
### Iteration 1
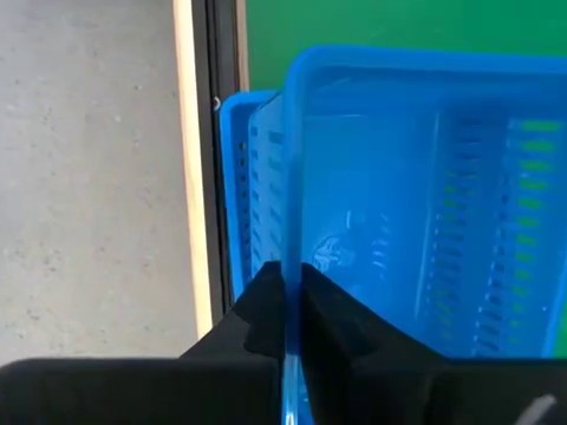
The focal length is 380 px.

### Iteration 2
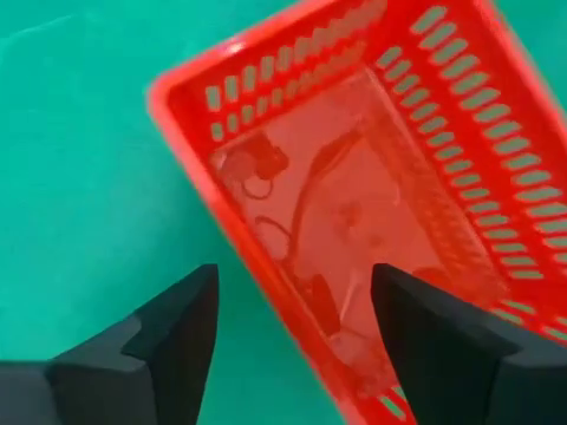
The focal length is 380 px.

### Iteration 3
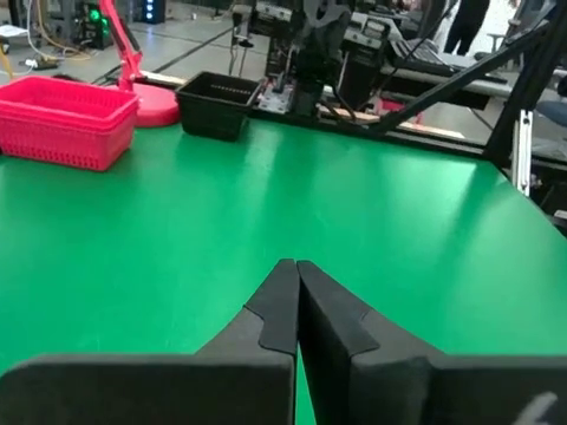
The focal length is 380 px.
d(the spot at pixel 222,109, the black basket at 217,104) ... 1.0 cm
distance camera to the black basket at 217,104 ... 54.8 cm
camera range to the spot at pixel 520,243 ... 47.9 cm
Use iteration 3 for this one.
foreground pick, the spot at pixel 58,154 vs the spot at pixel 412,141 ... The spot at pixel 58,154
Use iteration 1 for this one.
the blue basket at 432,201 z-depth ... 17.7 cm
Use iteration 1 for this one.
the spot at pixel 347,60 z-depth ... 9.1 cm
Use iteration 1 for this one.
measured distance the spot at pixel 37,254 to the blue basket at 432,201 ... 121.2 cm
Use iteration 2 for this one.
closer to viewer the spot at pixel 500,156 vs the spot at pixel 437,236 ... The spot at pixel 500,156
